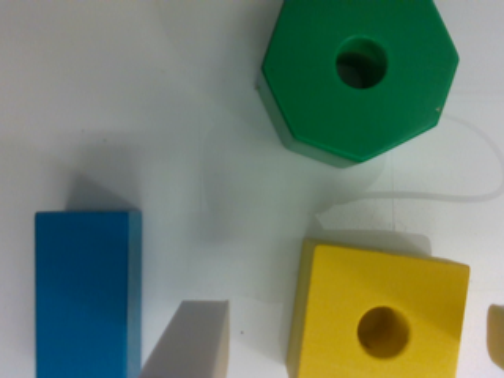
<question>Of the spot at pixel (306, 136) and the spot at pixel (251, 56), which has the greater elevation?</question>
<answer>It's the spot at pixel (306, 136).</answer>
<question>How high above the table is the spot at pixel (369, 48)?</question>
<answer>It's 2.4 centimeters up.</answer>
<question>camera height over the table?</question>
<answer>The camera is at 18.3 centimeters.</answer>
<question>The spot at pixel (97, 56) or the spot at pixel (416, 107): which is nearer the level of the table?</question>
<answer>It's the spot at pixel (97, 56).</answer>
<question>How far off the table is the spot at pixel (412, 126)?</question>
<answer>Its height is 3.0 centimeters.</answer>
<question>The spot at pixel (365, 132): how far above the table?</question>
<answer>It's 3.0 centimeters up.</answer>
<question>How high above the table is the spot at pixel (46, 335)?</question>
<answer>It's 2.8 centimeters up.</answer>
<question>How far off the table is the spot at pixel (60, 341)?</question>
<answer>Its height is 2.8 centimeters.</answer>
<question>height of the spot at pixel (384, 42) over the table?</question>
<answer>It's 2.9 centimeters up.</answer>
